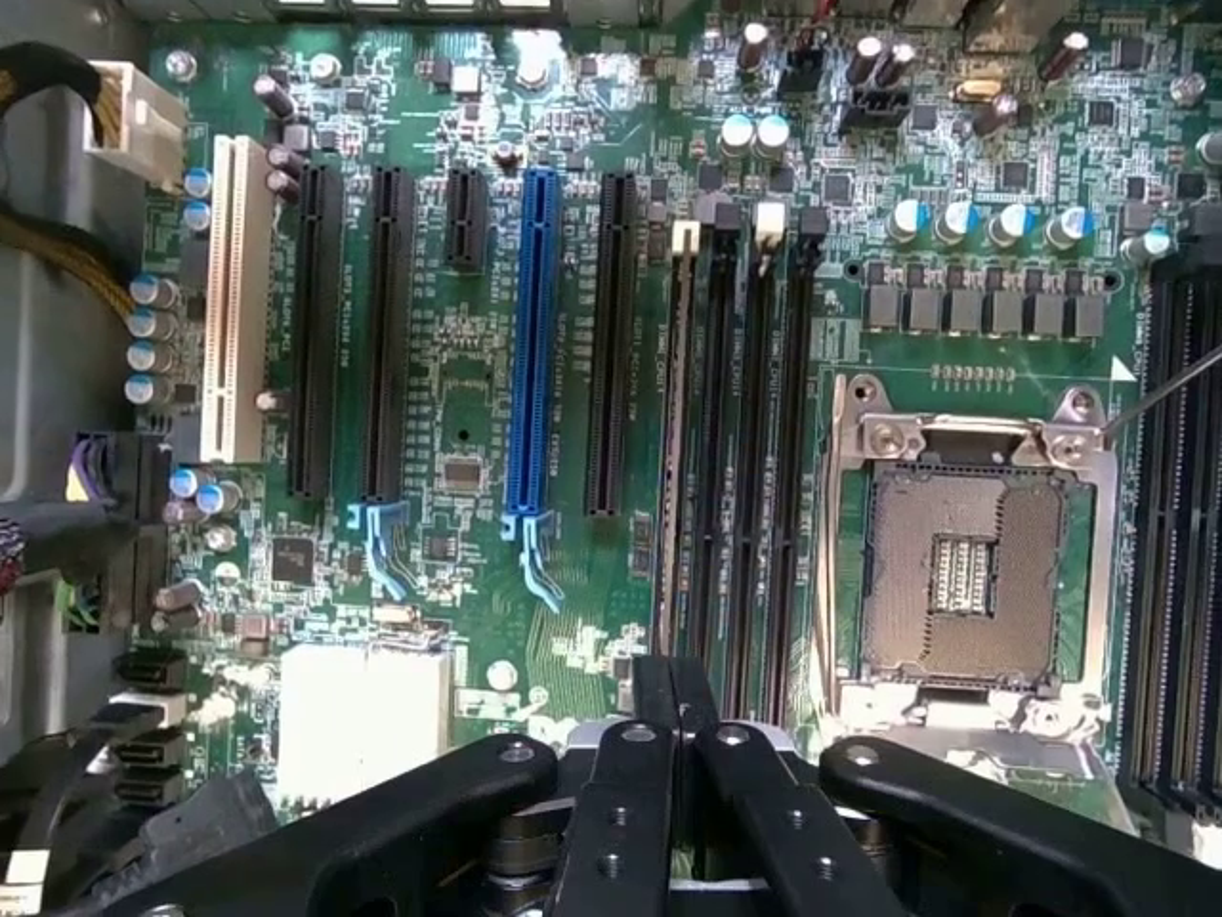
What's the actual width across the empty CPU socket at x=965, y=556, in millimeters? About 47 mm
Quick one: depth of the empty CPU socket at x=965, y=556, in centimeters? About 20 cm
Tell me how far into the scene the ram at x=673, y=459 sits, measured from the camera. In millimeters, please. About 201 mm
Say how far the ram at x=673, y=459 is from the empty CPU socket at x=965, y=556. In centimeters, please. About 8 cm
